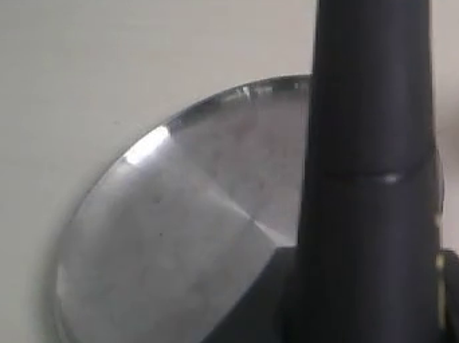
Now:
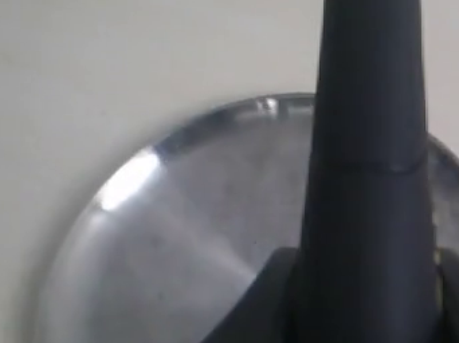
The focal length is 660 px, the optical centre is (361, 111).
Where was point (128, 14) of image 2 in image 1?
[137, 51]
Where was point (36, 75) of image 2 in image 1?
[63, 103]
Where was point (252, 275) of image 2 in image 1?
[237, 208]
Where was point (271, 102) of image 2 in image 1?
[245, 88]
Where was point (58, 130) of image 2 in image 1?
[80, 137]
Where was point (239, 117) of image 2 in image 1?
[224, 100]
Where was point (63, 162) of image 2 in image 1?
[84, 158]
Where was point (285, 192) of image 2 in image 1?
[263, 148]
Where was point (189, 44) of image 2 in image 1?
[187, 64]
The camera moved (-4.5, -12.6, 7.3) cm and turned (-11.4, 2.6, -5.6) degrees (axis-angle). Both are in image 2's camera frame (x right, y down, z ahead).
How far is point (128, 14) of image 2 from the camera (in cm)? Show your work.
Match in image 1: (137, 51)
Lens distortion: small
With the camera's turn undone = (137, 51) rotated by (11.4, -2.6, 5.6) degrees = (107, -113)
Shift in y = -113 - 14 = -127 px
Pixels from centre = -113 - 111 = -224 px
Depth = (focal length * move down - pixels from centre * move ahead) / shift = (660 * (-12.6) - (-224) * 7.3) / (-127) = (-8316 - (-1635.2)) / (-127) = -6680.8 / (-127) = 52.6 cm
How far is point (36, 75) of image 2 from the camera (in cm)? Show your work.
Match in image 1: (63, 103)
Lens distortion: small
With the camera's turn undone = (63, 103) rotated by (11.4, -2.6, 5.6) degrees = (26, -64)
Shift in y = -64 - 75 = -139 px
Pixels from centre = -64 - 111 = -175 px
Depth = (focal length * move down - pixels from centre * move ahead) / shift = (660 * (-12.6) - (-175) * 7.3) / (-139) = (-8316 - (-1277.5)) / (-139) = -7038.5 / (-139) = 50.6 cm
